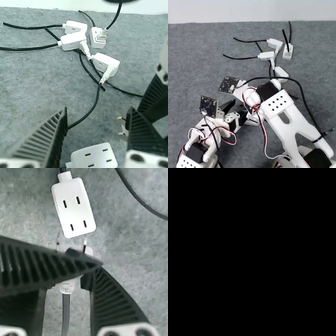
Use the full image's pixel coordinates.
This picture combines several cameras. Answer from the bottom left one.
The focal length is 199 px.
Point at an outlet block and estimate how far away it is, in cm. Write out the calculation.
Pixel: (73, 213)
Endpoints: (63, 173), (81, 234)
Size in the image = √((81 − 63)² + (234 − 173)²) = 64 px
True size ≈ 5.6 cm
Distance = focal length × true size ÷ size in the image = 199 × 5.6 ÷ 64 = 17.4 cm
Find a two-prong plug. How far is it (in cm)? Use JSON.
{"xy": [68, 285], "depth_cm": 11.9}
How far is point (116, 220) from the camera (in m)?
0.201
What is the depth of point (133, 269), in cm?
22.3
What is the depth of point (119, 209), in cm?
19.7
